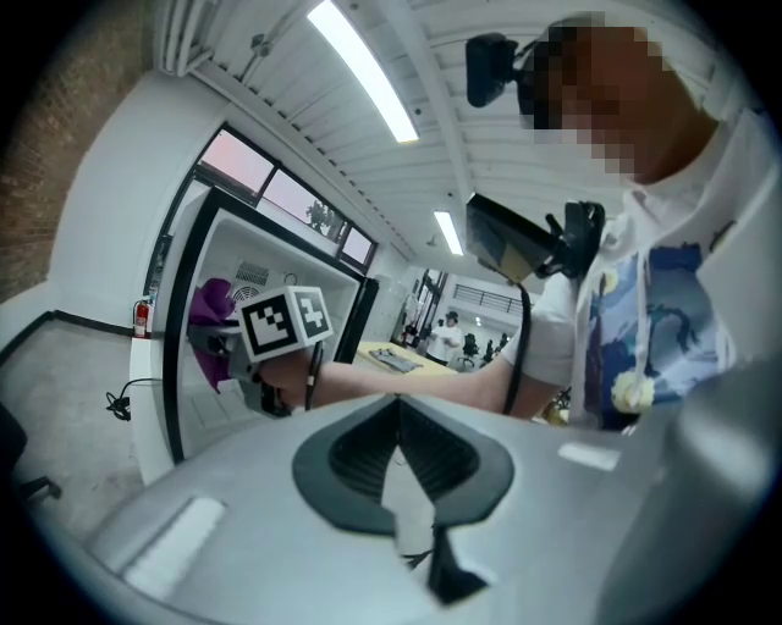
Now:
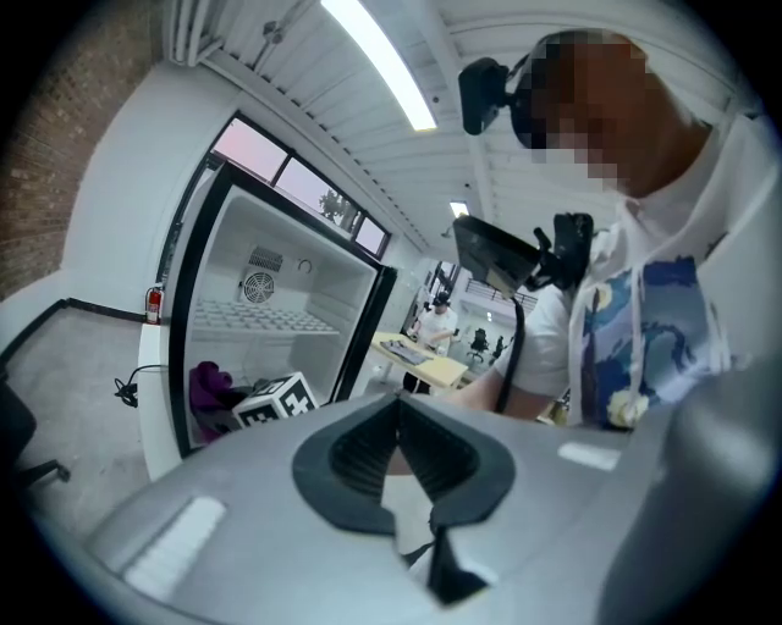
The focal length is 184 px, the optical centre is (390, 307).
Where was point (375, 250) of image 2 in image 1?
[362, 260]
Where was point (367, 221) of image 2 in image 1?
[353, 231]
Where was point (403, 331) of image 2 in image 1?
[393, 339]
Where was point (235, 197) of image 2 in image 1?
[222, 219]
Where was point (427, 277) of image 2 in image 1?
[414, 285]
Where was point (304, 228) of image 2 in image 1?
[288, 246]
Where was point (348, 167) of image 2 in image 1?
[334, 179]
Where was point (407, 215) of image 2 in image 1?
[393, 225]
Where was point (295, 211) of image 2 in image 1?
[279, 231]
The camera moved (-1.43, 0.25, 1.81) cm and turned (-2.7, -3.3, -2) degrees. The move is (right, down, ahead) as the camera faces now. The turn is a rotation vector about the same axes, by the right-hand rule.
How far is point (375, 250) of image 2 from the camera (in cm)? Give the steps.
Match in image 1: (362, 260)
Lens distortion: small
Without the rotation = (362, 260) rotated by (2.7, 3.3, 2) degrees = (374, 250)
Shift in x = 374 - 375 = -1 px, too small to triangulate
Estimated depth: about 340.1 cm
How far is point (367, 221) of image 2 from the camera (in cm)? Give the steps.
Match in image 1: (353, 231)
Lens distortion: small
Without the rotation = (353, 231) rotated by (2.7, 3.3, 2) degrees = (366, 220)
Shift in x = 366 - 367 = -1 px, too small to triangulate
Estimated depth: about 298.8 cm
